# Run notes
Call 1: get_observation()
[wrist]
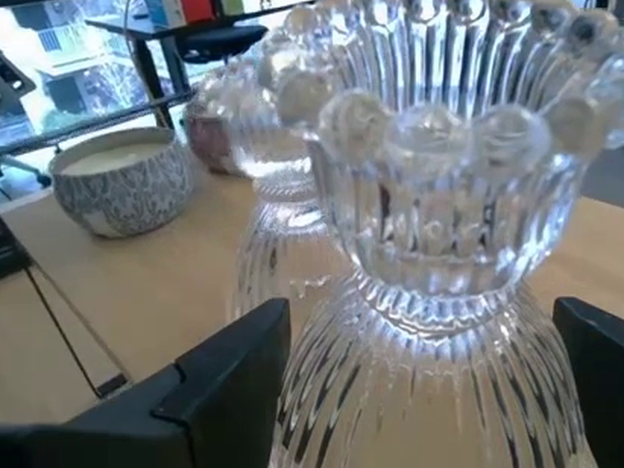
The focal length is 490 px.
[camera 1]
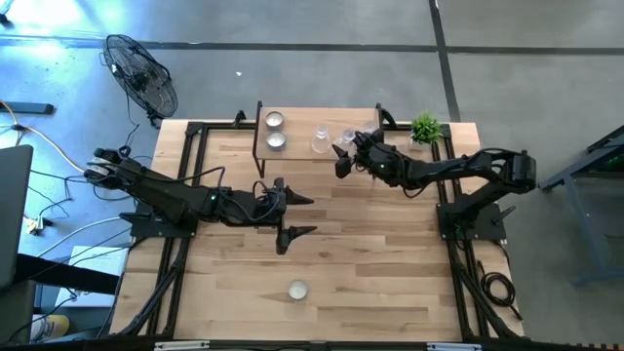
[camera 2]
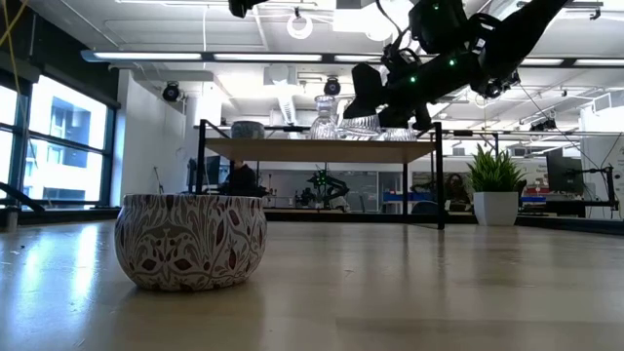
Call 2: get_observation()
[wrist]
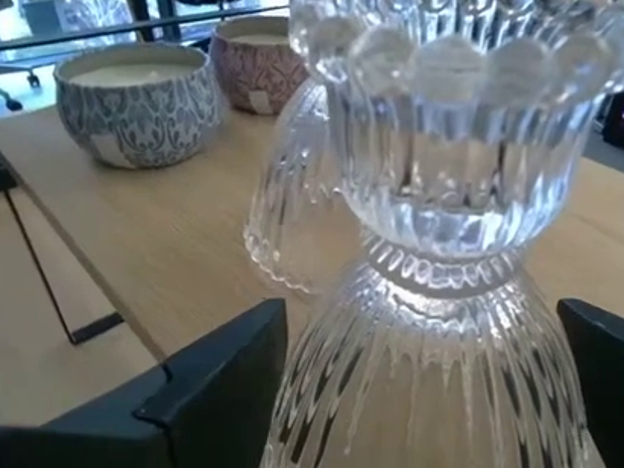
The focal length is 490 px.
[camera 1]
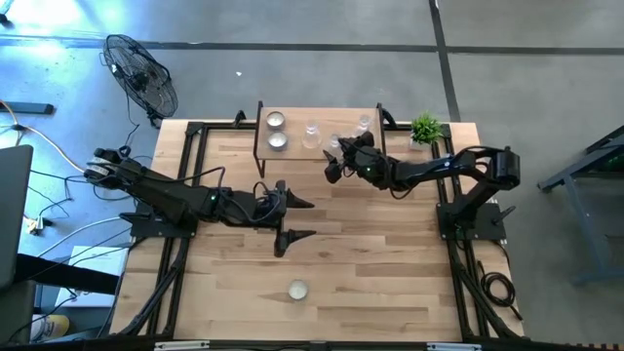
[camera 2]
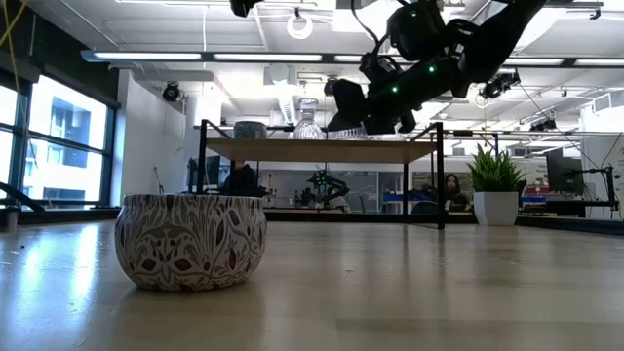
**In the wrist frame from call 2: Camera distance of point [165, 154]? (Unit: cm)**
~21 cm.

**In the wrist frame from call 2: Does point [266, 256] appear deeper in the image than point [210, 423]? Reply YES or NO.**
YES.

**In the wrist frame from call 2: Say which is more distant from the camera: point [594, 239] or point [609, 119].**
Point [609, 119].

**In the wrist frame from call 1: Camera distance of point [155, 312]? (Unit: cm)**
~20 cm.

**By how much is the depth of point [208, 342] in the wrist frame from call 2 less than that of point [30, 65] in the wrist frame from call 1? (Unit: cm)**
302 cm.

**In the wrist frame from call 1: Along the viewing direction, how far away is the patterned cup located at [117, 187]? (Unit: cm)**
~24 cm.

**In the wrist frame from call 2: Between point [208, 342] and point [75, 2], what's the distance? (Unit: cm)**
~356 cm.

